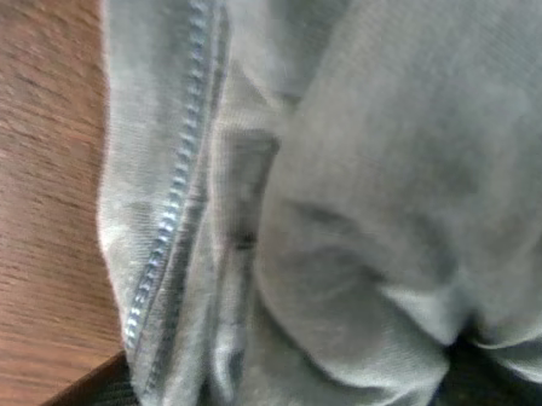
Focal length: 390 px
To center the grey-teal garment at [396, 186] on the gripper's axis, what sideways and vertical motion is required (cm)?
Right: 1.7cm, up: 4.6cm.
